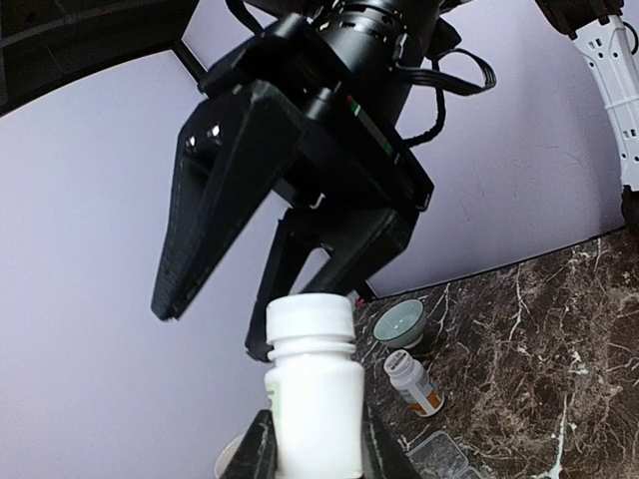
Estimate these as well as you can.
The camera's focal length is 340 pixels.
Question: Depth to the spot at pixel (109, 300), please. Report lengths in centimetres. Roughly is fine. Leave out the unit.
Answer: 60

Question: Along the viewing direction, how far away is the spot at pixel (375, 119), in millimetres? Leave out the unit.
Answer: 117

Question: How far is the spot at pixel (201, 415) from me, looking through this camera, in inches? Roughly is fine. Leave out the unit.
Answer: 25

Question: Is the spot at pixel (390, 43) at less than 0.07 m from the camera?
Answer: no

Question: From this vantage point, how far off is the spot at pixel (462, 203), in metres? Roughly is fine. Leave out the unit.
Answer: 0.68

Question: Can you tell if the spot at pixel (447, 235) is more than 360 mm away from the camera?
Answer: yes

